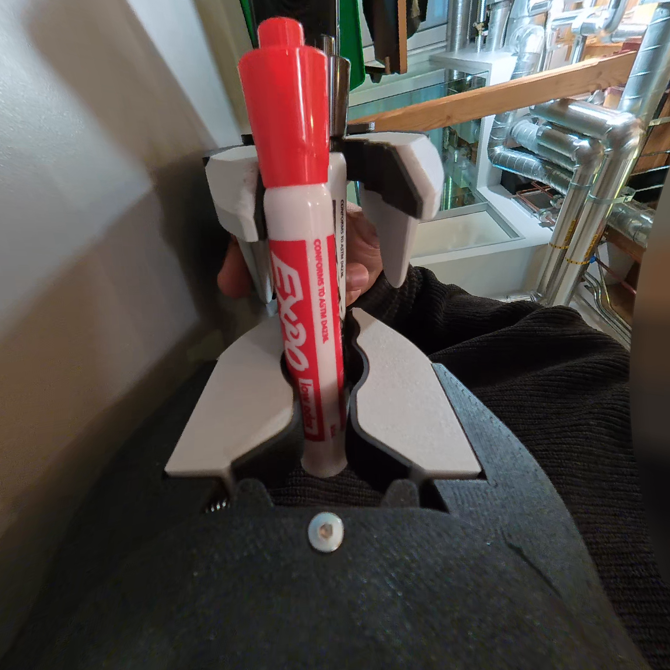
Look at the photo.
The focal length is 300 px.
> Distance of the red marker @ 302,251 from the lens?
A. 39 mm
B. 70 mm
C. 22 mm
B. 70 mm
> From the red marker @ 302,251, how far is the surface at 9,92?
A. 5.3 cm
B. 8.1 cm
B. 8.1 cm
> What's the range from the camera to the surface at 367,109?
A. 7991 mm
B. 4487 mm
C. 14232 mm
B. 4487 mm
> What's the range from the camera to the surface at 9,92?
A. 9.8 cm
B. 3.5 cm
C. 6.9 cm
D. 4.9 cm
C. 6.9 cm
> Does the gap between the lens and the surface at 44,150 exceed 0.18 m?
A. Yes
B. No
B. No
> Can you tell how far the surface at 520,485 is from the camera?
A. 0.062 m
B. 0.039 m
A. 0.062 m
